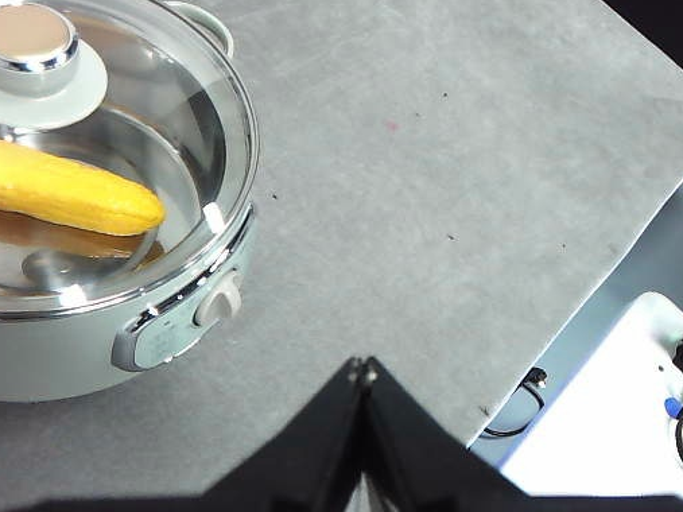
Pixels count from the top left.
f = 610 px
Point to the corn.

<46, 185>

